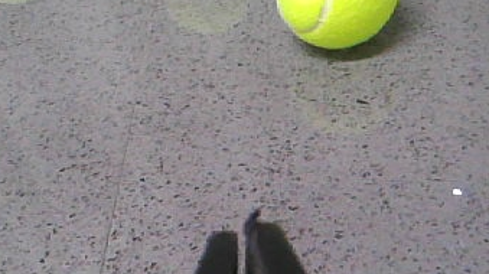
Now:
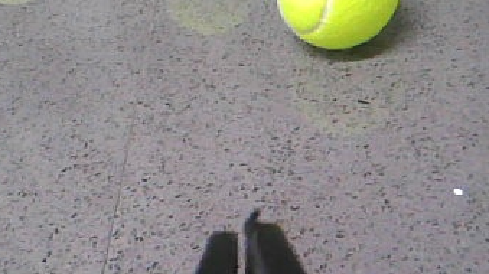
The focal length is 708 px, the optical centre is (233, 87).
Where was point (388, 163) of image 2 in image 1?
[387, 163]
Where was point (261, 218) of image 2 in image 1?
[261, 218]
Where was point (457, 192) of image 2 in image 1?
[457, 192]
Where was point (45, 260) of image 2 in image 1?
[43, 260]
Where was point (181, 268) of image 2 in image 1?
[179, 269]
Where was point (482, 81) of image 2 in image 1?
[481, 81]
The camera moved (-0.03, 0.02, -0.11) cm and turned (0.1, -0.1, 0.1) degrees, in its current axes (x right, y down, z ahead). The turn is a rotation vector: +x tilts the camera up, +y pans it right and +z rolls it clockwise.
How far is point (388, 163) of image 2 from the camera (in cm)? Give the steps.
Match in image 1: (387, 163)
Lens distortion: small
Corrected for the turn = (387, 163) rotated by (-0.1, 0.1, -0.1) degrees = (388, 164)
Parallax in y = 164 − 163 = 1 px, too small to triangulate
Estimated depth ≈ 32.6 cm
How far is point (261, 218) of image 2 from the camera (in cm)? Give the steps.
Match in image 1: (261, 218)
Lens distortion: small
Corrected for the turn = (261, 218) rotated by (-0.1, 0.1, -0.1) degrees = (262, 219)
Parallax in x = 262 − 261 = 1 px, too small to triangulate
Estimated depth ≈ 31.3 cm
